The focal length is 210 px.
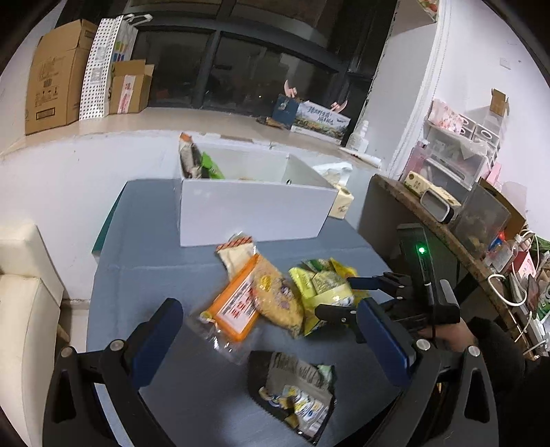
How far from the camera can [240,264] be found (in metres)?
0.30

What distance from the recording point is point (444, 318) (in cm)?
14.7

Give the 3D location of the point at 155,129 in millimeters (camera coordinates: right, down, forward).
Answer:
(-281, -264, 407)

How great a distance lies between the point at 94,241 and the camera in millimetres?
494

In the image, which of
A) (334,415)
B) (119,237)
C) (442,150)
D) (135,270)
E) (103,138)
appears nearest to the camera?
(334,415)

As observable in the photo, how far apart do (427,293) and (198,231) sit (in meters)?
0.32

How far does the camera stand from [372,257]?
1.533ft

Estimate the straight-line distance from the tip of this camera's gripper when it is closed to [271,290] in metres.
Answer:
0.13

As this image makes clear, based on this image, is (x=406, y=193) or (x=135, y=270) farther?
(x=406, y=193)

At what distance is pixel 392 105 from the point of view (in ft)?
2.25

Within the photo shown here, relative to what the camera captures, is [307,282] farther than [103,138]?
No

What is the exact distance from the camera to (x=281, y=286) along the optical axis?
0.897 ft

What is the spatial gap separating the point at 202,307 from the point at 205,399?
0.390ft

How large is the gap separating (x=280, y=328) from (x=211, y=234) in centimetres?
18.1

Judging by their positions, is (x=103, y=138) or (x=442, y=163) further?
(x=442, y=163)

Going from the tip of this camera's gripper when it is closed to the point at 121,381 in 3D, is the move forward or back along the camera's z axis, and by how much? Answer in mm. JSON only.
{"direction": "back", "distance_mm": 86}

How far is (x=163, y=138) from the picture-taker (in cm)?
42.0

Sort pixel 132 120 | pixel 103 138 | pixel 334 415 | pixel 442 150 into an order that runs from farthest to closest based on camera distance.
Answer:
pixel 442 150, pixel 132 120, pixel 103 138, pixel 334 415

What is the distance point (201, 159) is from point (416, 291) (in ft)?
1.17

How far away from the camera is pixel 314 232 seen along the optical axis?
1.456 feet

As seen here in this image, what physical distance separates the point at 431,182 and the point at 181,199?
1021mm

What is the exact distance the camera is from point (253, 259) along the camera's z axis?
30.0 cm

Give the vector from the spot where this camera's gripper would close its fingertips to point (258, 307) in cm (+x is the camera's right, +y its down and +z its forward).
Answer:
(-1.4, 4.7, 10.8)

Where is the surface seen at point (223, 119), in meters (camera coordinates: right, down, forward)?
(-0.177, -0.446, 0.690)

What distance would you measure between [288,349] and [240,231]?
205mm

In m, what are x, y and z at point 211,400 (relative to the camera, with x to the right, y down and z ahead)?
(-0.062, 0.167, 0.165)

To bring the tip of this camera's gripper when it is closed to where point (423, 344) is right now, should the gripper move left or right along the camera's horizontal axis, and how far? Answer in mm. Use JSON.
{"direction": "right", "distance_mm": 63}
